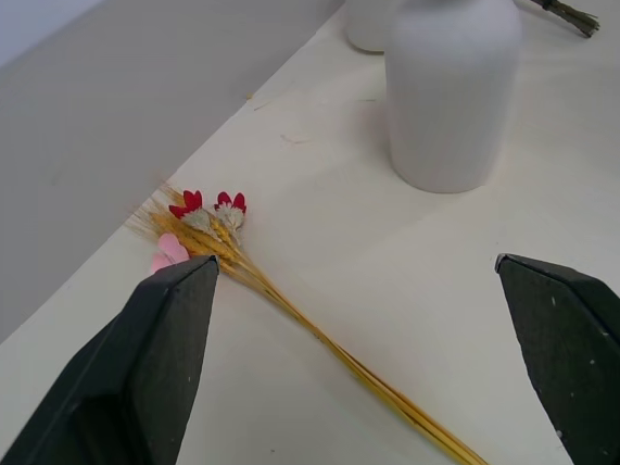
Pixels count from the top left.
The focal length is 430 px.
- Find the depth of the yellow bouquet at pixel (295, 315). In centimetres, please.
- approx. 25.6 centimeters
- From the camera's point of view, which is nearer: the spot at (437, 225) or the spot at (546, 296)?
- the spot at (546, 296)
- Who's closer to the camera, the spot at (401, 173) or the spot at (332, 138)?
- the spot at (401, 173)
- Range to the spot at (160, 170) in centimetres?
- approx. 37.3 centimeters
